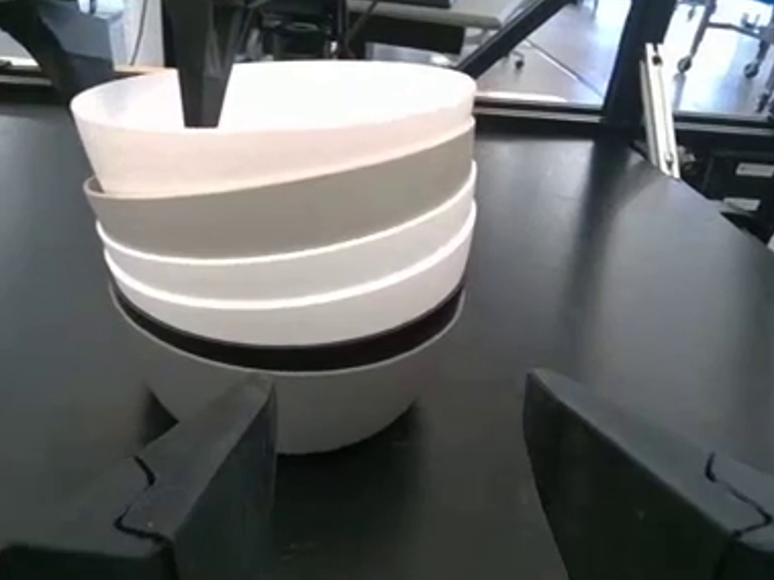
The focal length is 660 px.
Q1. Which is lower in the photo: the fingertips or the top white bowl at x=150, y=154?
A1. the fingertips

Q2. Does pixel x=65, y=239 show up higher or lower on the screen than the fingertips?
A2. higher

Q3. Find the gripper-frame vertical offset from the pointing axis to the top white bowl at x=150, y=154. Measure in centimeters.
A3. up by 2.5

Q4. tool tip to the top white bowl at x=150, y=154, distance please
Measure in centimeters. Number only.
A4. 13.2

